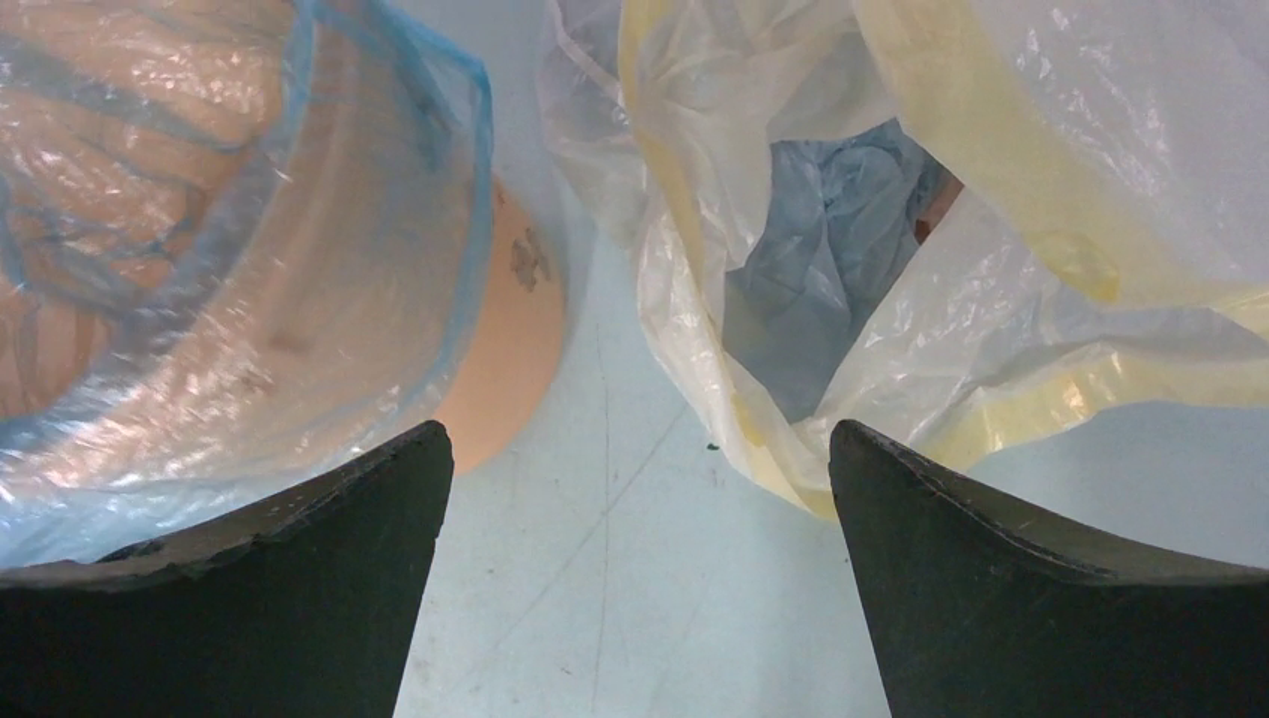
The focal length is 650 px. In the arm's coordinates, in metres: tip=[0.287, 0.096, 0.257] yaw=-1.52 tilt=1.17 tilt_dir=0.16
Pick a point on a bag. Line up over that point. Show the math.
Bag: pixel (989, 385)
Going straight down, the gripper lands at: (738, 492)
Error right in the picture ≈ 0.138 m
Error up in the picture ≈ 0.054 m
Picture right, in the arm's axes = (cos(yaw), sin(yaw)) = (cos(-1.52), sin(-1.52)) = (0.051, -0.999)
Picture up, in the arm's axes = (-sin(yaw), cos(yaw)) = (0.999, 0.051)
Move = error right × picture right + error up × picture up = 0.138 × (0.051, -0.999) + 0.054 × (0.999, 0.051) = (0.061, -0.135) m
New position = tip + move = (0.287, 0.096) + (0.061, -0.135) = (0.348, -0.039) m
Length of the move = √(0.061² + (-0.135)²) = 0.148 m
Lined up already (within 0.02 m)? 0.148 ≥ 0.02, so no
